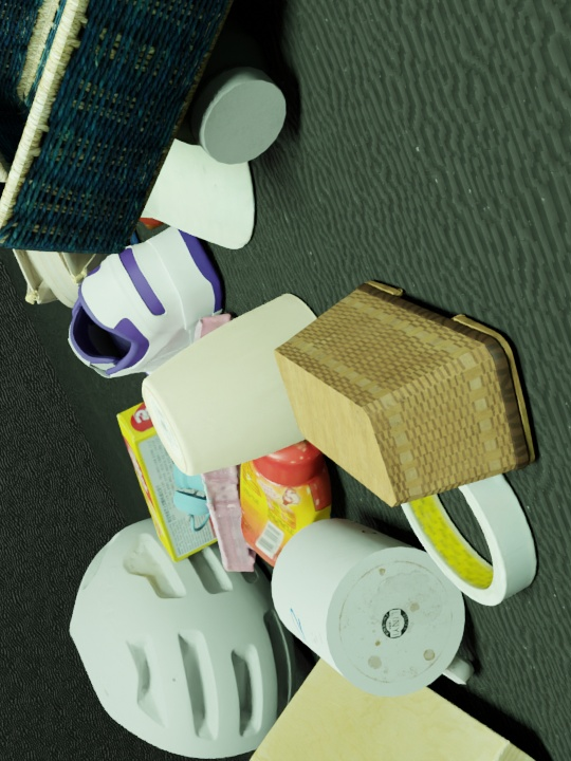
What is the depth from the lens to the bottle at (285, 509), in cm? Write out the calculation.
Opposite edges: (273, 452), (273, 565)
Real span across the line of sight: about 7.8 cm
Apparent span = 565 - 452 = 113 px
Focal length: about 970 px
Depth = focal length * real span / apparent span = 970 * 7.8 / 113 = 67.0 cm
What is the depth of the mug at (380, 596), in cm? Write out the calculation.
Opposite edges: (275, 607), (465, 608)
Real span across the line of sight: about 11.4 cm
Apparent span = sqrt((465 - 275)^2 + (608 - 607)^2) = 190 px
Depth = focal length * real span / apparent span = 970 * 11.4 / 190 = 58.2 cm
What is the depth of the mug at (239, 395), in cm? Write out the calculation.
Opposite edges: (143, 401), (316, 315)
Real span across the line of sight: about 11.7 cm
Apparent span = sqrt((316 - 143)^2 + (401 - 315)^2) = 193 px
Depth = focal length * real span / apparent span = 970 * 11.7 / 193 = 58.8 cm
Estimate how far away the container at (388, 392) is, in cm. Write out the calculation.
Opposite edges: (296, 420), (514, 353)
Real span across the line of sight: about 9.9 cm
Apparent span = sqrt((514 - 296)^2 + (420 - 353)^2) = 228 px
Depth = focal length * real span / apparent span = 970 * 9.9 / 228 = 42.1 cm
